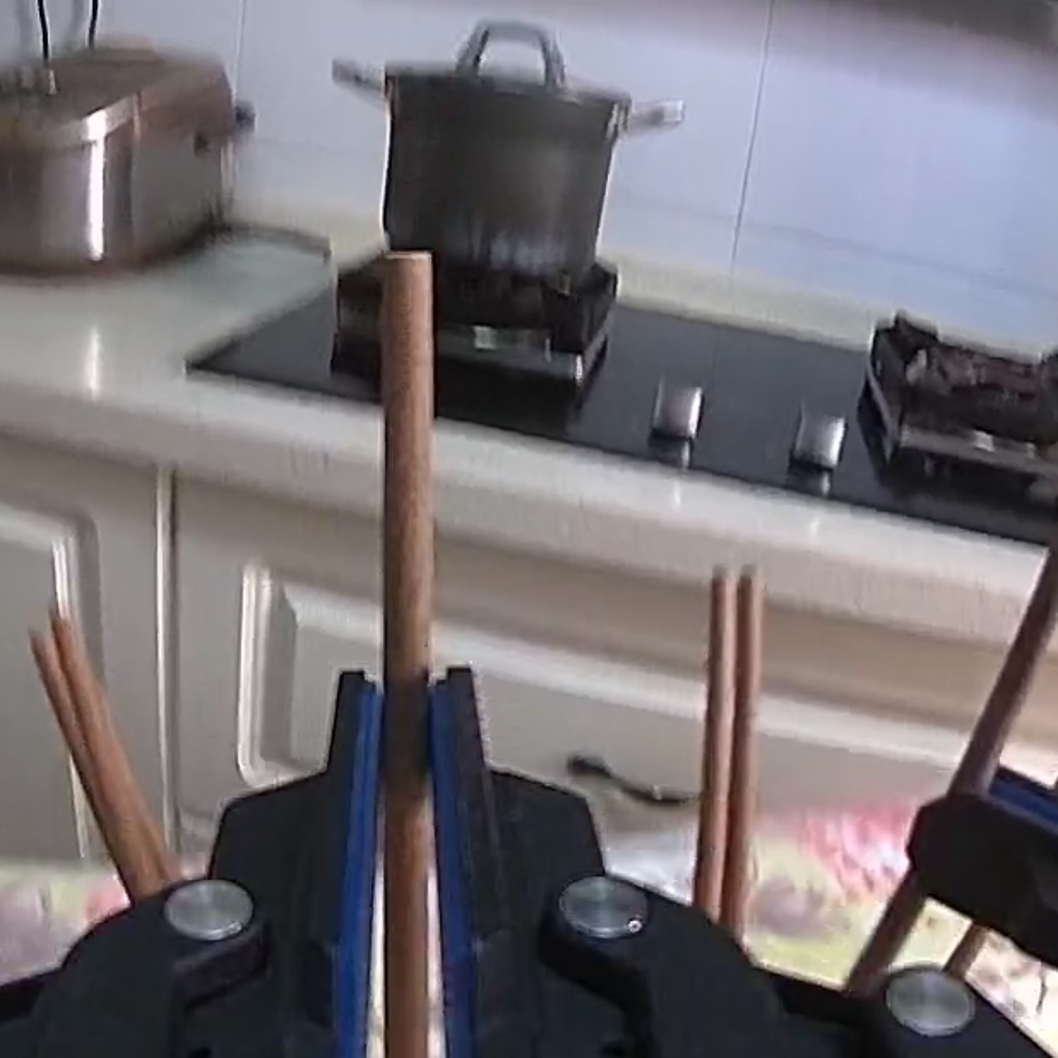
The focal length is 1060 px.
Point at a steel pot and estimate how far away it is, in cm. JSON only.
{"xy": [500, 165], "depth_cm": 80.3}
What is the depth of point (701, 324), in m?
1.044
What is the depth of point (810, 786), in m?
0.662
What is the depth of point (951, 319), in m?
1.070
